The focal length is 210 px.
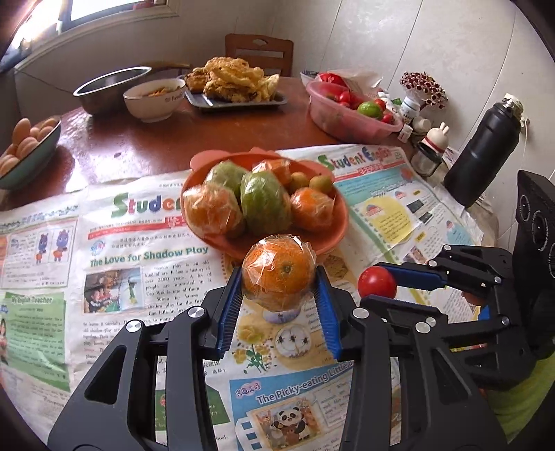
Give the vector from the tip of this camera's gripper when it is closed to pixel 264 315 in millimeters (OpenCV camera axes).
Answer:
(-9, 35, 20)

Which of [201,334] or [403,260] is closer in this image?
[201,334]

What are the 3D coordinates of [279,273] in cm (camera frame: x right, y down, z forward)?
(0.1, 2.4, 9.9)

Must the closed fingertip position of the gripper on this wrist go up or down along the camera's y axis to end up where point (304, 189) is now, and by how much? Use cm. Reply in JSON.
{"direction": "up", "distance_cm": 6.5}

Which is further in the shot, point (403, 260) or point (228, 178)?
point (403, 260)

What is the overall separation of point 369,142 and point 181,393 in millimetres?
416

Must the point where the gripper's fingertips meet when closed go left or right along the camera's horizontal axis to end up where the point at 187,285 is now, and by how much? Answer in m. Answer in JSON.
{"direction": "left", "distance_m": 0.070}

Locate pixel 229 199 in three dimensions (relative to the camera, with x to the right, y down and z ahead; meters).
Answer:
(-0.033, -0.016, 0.144)

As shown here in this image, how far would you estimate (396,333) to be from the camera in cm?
7.0

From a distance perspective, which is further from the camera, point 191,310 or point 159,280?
point 159,280

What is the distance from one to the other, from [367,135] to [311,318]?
0.32m

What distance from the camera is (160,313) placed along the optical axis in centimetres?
13.1

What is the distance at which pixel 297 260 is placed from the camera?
0.341ft

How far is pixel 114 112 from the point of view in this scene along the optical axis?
296mm

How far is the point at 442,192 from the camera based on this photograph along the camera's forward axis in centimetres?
35.8

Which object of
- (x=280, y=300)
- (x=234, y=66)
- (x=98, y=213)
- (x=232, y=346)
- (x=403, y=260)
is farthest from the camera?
(x=234, y=66)

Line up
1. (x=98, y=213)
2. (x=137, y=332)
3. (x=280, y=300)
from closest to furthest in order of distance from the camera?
(x=137, y=332)
(x=280, y=300)
(x=98, y=213)

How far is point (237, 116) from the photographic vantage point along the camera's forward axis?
1.146ft

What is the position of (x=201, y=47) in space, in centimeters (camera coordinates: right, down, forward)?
(-41.8, -96.5, 82.8)

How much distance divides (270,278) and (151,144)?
0.27 meters

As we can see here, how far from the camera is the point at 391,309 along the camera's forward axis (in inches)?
4.39

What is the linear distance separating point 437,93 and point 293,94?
50.0cm

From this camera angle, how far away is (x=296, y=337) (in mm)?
144

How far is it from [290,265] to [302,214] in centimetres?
9.1

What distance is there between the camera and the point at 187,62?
2.804 feet

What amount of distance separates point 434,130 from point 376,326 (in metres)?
0.55

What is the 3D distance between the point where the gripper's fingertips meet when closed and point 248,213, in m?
0.06
